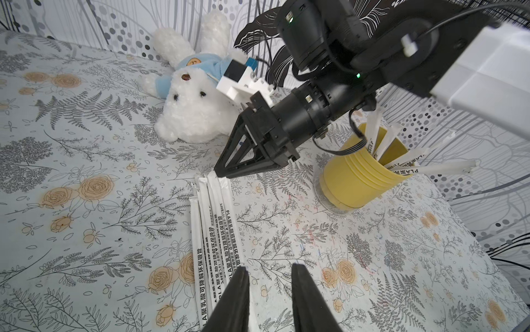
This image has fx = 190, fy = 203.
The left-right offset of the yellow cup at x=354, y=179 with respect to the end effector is 5.6 inches right.
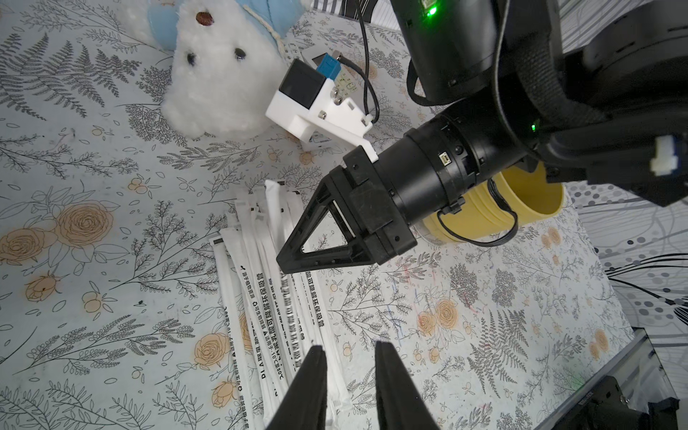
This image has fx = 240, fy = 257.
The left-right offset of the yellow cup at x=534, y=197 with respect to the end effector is 9.3 inches right.
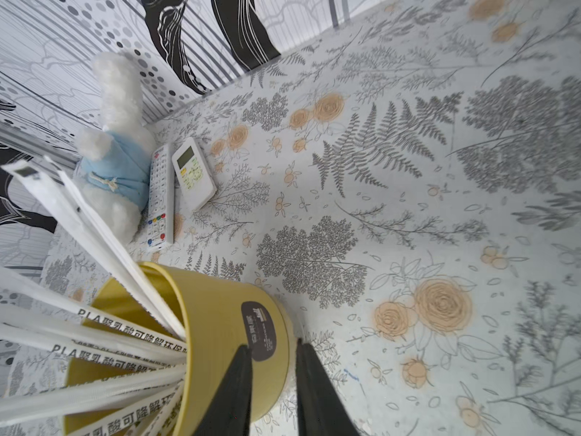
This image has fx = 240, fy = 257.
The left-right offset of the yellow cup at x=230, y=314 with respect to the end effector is 1.1 inches left.
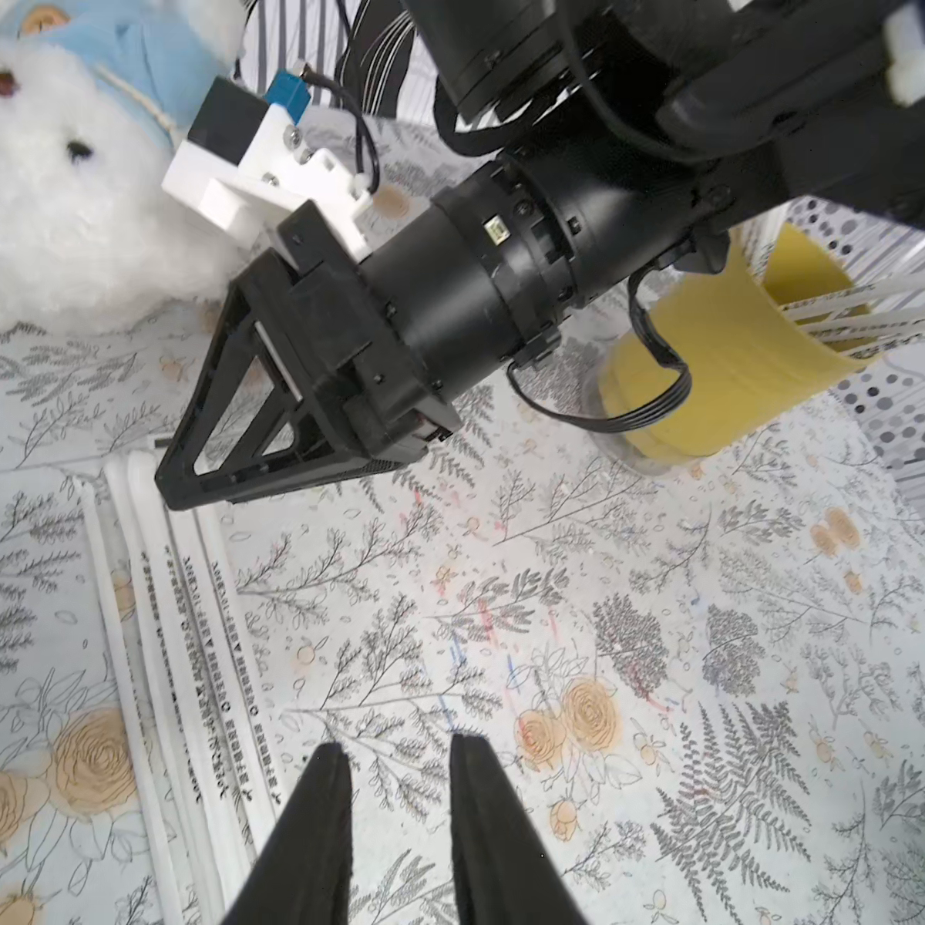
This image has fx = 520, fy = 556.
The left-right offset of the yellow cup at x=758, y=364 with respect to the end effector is 8.5 inches right.
